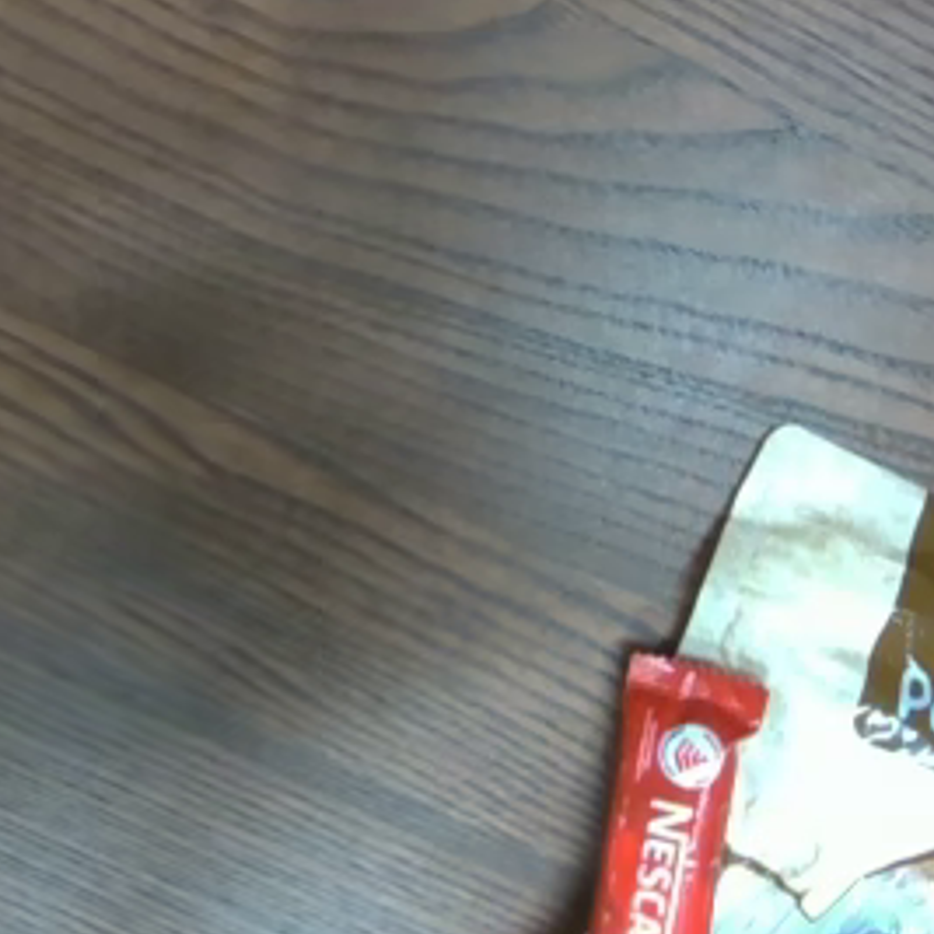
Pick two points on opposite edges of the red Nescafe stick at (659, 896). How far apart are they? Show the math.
Physical span ≈ 2.8 cm
Edges: (599, 884), (712, 907)
Span in the image = √((712 - 599)² + (907 - 884)²) = 115 px
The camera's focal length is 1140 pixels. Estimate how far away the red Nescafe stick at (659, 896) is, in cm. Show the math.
Depth = focal length · physical span / span in the image = 1140 · 2.8 / 115 = 27.8 cm
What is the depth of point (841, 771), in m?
0.277
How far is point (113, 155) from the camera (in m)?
0.267
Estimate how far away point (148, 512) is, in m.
0.281
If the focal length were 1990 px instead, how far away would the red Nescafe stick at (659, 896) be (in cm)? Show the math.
Depth = focal length · physical span / span in the image = 1990 · 2.8 / 115 = 48.5 cm
